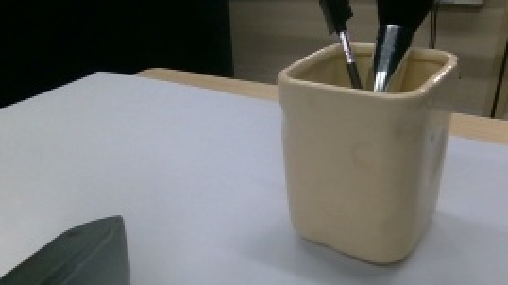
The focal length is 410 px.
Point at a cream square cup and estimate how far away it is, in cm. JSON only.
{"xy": [367, 157], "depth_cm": 20.4}
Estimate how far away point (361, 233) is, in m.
0.23
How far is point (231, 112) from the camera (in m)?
0.46
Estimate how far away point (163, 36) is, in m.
1.14
